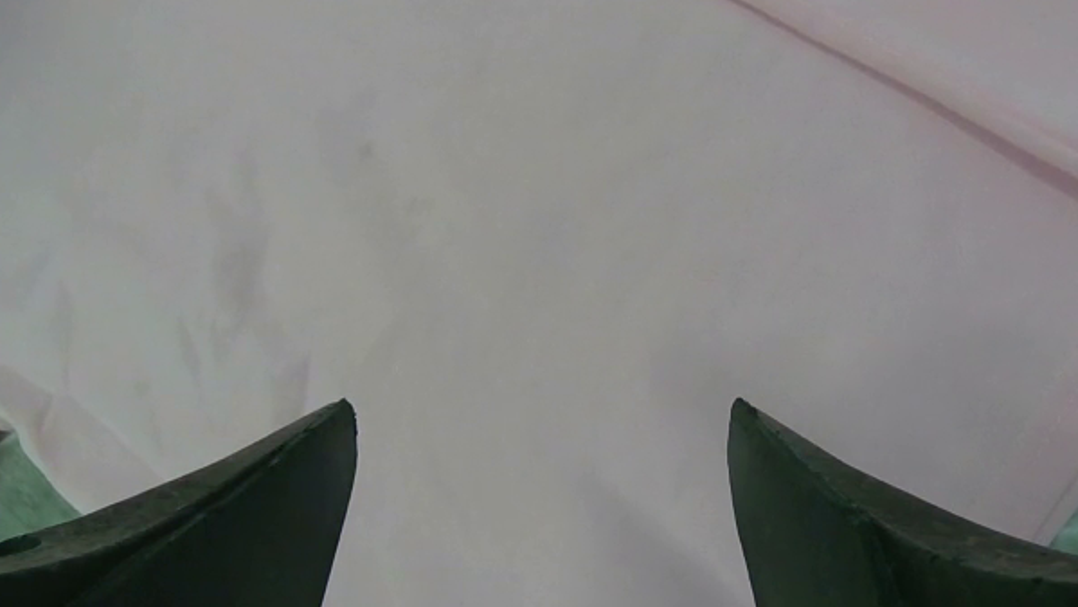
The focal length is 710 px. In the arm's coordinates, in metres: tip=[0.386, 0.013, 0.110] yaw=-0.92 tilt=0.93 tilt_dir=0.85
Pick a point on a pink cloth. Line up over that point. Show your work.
Pink cloth: at (987, 8)
Where the gripper would land: (627, 395)
Offset right in the image ~ 0.113 m
Offset up in the image ~ 0.120 m
Image right, in the arm's axes = (cos(yaw), sin(yaw)) = (cos(-0.92), sin(-0.92)) = (0.606, -0.796)
Image up, in the arm's axes = (-sin(yaw), cos(yaw)) = (0.796, 0.606)
Move = offset right * image right + offset up * image up = 0.113 * (0.606, -0.796) + 0.120 * (0.796, 0.606) = (0.164, -0.017) m
New position = tip + move = (0.386, 0.013) + (0.164, -0.017) = (0.550, -0.004) m
Distance to move = sqrt(0.164**2 + (-0.017)**2) = 0.165 m
Lined up already (within 0.02 m)? 0.165 >= 0.02, so no
